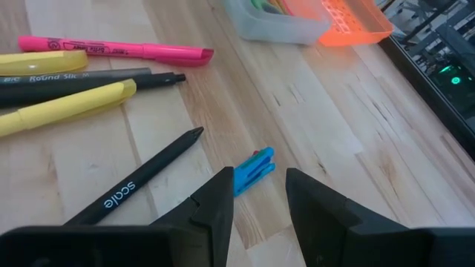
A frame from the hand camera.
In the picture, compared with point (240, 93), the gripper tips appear lower.
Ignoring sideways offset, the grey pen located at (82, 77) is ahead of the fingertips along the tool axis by 0.06 m.
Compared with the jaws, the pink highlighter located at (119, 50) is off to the left.
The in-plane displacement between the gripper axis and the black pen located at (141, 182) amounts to 0.07 m left and 0.02 m down.
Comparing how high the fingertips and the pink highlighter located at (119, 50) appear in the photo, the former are lower.
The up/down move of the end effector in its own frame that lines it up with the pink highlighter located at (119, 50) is 0.05 m up.
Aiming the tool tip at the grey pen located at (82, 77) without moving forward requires 0.11 m left and 0.04 m up.
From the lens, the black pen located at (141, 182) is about 0.14 m away.
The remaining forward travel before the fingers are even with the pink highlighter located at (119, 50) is 0.10 m.
